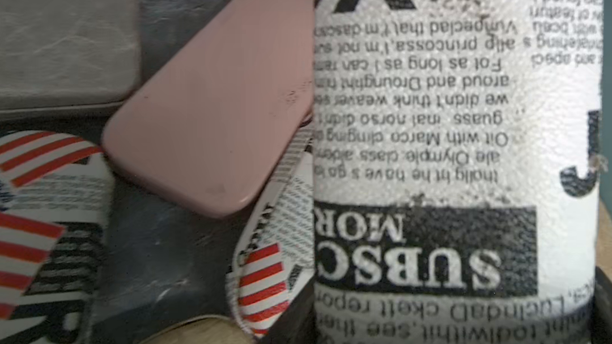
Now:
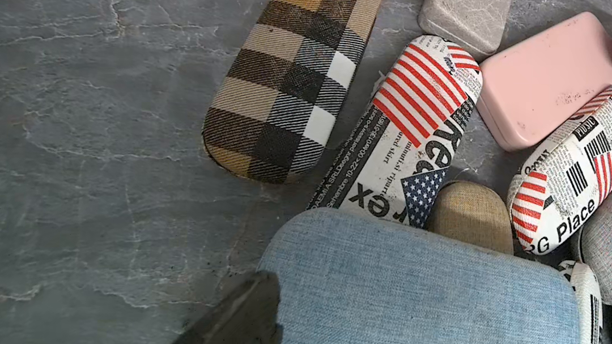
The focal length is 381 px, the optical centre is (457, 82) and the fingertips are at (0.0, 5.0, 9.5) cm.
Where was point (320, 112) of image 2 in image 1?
out of view
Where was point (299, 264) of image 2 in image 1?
out of view
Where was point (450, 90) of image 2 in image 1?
[9, 245]
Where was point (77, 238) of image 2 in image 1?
out of view
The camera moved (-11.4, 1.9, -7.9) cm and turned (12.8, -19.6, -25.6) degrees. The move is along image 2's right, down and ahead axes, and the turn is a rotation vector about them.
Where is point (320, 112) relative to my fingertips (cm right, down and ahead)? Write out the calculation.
In image 1: out of view, so can't triangulate
Estimated depth ~ 20.4 cm
Right of the camera = (x - centre x) * depth / focal length = (320 - 457) * 20.4 / 381 = -7.3 cm
Down from the camera = (y - centre y) * depth / focal length = (112 - 82) * 20.4 / 381 = 1.6 cm
From the fingertips = (right, down, depth) - fingertips = (-7.3, 1.6, 20.4) - (0.0, 5.0, 9.5) = (-7.3, -3.4, 10.9) cm
Is that point where the fingertips would close? no
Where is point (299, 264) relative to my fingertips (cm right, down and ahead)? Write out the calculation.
In image 1: out of view, so can't triangulate
Estimated depth ~ 15.0 cm
Right of the camera ~ -6.2 cm
Down from the camera ~ 6.7 cm
From the fingertips = (right, down, depth) - fingertips = (-6.2, 6.7, 15.0) - (0.0, 5.0, 9.5) = (-6.2, 1.7, 5.5) cm
Is that point where the fingertips would close? no
